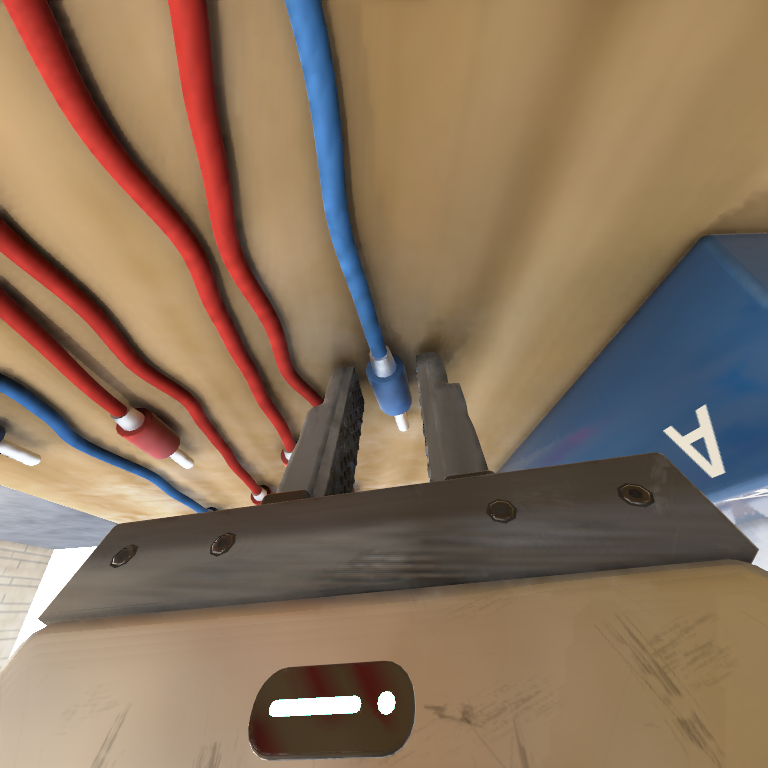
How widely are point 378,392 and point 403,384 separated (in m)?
0.011

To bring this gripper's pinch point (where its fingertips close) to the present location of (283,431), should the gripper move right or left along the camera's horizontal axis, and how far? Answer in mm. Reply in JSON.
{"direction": "left", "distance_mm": 55}

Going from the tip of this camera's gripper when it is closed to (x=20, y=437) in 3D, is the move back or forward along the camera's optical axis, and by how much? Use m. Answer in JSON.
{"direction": "forward", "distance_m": 0.029}

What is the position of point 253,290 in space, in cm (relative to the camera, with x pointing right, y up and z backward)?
(-4.0, 2.9, -10.5)

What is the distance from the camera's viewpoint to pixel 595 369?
6.12 inches

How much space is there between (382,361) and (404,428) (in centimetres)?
6.2

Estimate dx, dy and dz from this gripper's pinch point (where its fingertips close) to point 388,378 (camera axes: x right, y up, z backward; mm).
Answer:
(0, 0, 17)

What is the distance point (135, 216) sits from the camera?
3.49 inches

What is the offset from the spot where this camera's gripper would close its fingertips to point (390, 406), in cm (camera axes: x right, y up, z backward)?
(0.1, -1.2, 0.2)

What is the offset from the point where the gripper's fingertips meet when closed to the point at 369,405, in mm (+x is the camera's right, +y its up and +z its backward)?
(-10, -13, -27)

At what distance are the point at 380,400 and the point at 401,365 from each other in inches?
0.81

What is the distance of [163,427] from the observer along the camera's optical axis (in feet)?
0.561

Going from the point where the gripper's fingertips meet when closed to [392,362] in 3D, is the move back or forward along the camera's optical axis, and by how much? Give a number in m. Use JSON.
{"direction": "back", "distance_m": 0.019}

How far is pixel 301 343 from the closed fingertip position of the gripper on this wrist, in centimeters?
4.2

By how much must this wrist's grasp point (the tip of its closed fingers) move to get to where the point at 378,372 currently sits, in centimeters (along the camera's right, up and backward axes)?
(-0.4, 0.3, 1.8)

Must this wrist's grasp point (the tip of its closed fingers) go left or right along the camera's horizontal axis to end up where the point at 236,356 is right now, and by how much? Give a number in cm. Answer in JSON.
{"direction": "left", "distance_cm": 5.9}

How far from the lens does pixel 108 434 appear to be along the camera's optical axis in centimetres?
18.6

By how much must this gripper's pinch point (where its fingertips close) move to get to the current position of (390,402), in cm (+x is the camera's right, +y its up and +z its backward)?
(0.1, -1.0, 0.5)

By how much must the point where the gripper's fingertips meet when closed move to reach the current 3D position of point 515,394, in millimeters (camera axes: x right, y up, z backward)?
(68, -8, -29)

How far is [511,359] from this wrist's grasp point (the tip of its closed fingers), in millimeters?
56
